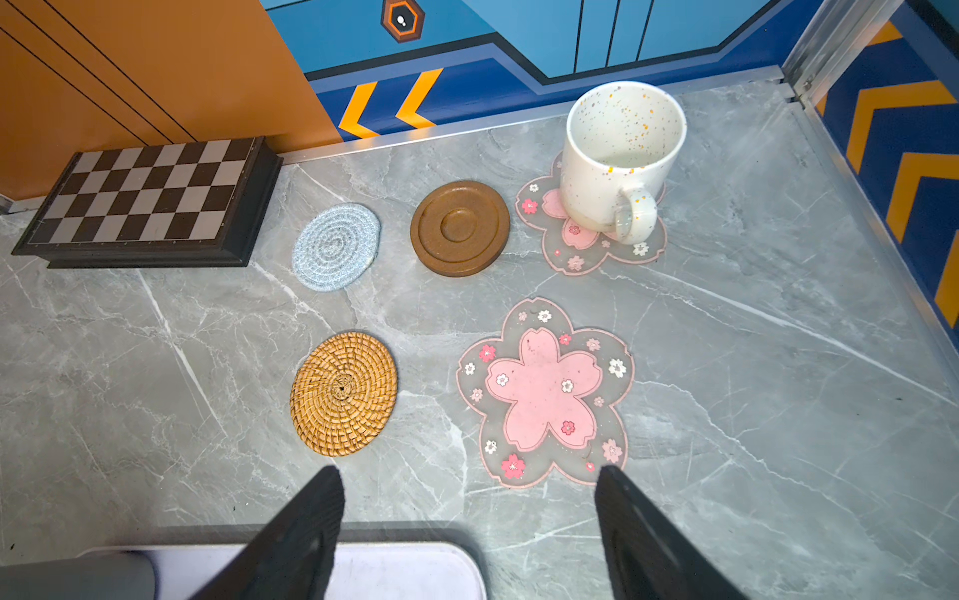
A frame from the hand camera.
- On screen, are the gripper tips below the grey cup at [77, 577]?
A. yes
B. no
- B
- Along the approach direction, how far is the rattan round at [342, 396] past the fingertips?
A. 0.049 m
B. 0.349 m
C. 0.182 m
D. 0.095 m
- C
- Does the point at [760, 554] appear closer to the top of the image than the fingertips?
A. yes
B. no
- B
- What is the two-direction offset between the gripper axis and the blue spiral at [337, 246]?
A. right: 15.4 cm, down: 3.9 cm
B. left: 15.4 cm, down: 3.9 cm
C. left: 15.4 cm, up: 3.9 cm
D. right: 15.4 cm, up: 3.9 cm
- B
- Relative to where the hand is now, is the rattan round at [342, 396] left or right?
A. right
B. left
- B
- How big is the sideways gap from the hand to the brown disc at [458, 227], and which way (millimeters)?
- left: 15 mm
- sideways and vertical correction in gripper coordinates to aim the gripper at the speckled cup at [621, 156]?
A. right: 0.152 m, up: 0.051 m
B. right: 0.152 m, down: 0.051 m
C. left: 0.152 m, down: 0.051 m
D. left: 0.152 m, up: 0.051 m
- A
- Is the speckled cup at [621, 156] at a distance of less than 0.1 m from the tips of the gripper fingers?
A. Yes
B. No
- B
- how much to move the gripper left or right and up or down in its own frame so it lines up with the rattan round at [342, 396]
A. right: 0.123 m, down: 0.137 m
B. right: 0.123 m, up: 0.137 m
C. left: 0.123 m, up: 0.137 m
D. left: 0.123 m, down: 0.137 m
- D
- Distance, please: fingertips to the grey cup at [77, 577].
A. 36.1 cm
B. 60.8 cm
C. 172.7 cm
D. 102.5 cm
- A
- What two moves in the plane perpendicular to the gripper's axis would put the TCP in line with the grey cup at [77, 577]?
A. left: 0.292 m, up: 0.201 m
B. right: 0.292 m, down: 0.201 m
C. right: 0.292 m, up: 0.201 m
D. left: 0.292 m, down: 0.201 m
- D
